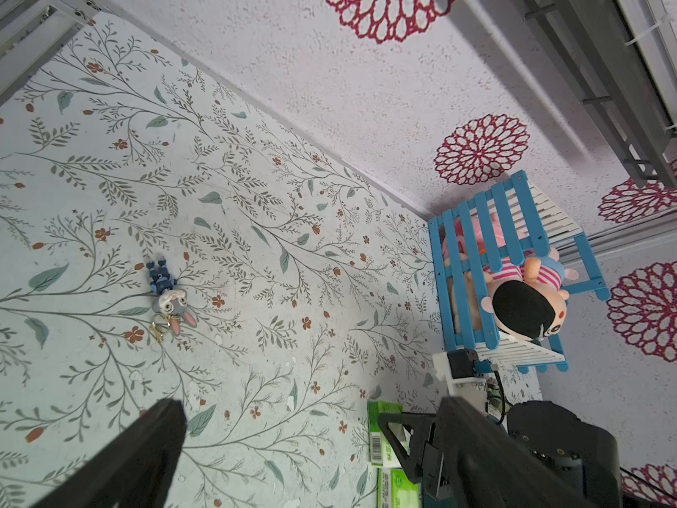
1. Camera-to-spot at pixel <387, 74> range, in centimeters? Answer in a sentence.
The camera sees the spot at pixel <387, 74> at a depth of 48.8 cm.
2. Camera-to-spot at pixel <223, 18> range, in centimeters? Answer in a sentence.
The camera sees the spot at pixel <223, 18> at a depth of 42.4 cm.
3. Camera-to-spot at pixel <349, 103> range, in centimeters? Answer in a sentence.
The camera sees the spot at pixel <349, 103> at a depth of 53.2 cm.
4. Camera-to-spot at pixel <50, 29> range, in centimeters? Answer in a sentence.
The camera sees the spot at pixel <50, 29> at a depth of 33.3 cm.
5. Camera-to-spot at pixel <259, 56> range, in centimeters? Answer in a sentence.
The camera sees the spot at pixel <259, 56> at a depth of 46.7 cm.
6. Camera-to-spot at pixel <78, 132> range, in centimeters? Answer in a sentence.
The camera sees the spot at pixel <78, 132> at a depth of 30.3 cm.
